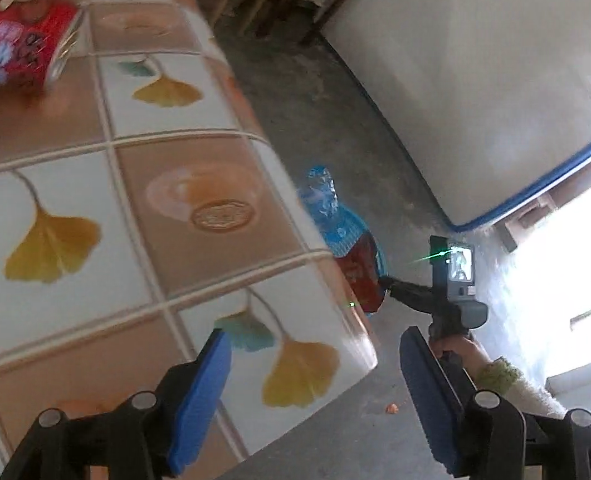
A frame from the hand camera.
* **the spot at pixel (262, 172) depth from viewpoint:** 23 cm
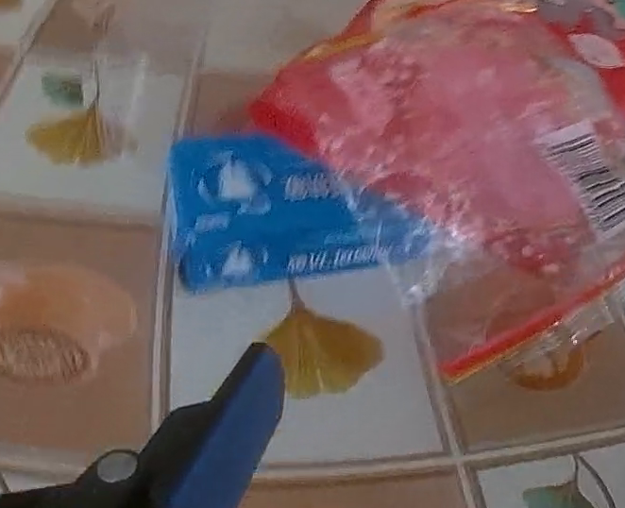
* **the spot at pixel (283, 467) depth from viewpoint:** 18 cm
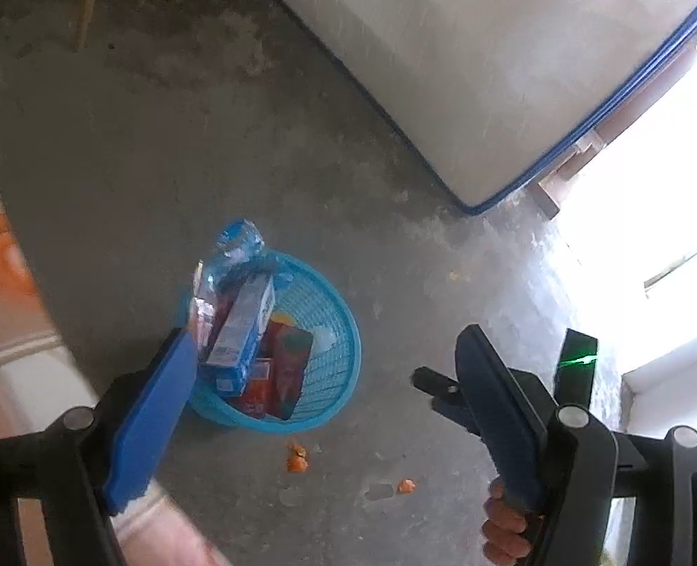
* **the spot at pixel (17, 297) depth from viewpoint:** 17 cm
